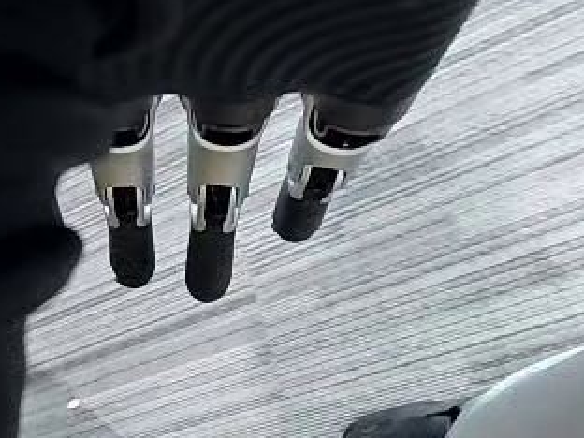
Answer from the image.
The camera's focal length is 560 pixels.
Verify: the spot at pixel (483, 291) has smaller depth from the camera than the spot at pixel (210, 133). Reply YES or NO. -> NO.
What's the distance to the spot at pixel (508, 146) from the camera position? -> I'd say 602 millimeters.
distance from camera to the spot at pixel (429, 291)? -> 573 millimeters.
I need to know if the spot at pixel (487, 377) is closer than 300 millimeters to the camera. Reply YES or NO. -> NO.
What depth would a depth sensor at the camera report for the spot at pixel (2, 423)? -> About 55 millimeters.
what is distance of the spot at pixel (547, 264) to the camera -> It's about 558 millimeters away.
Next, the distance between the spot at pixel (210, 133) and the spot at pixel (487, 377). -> approx 480 millimeters
